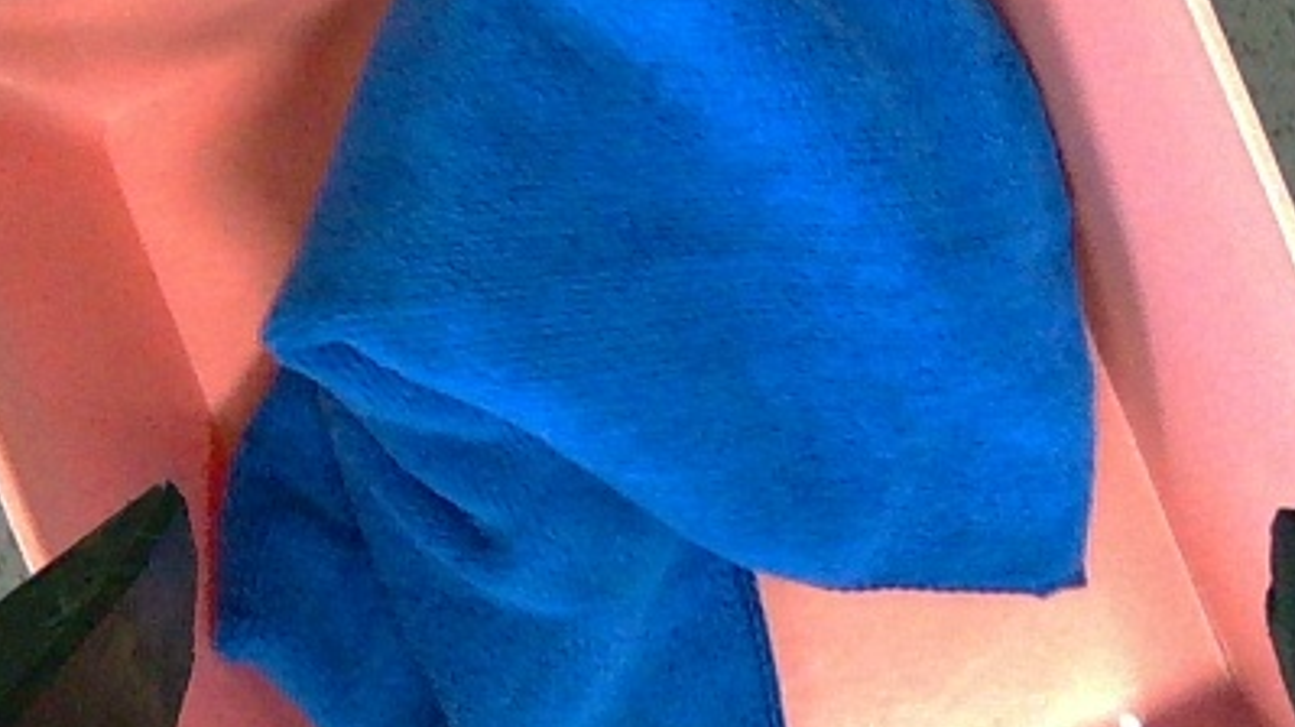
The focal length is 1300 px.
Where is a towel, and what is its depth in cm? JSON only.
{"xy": [686, 371], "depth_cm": 27.7}
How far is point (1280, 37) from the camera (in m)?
0.338
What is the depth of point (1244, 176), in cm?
23.9
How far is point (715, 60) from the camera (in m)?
0.276
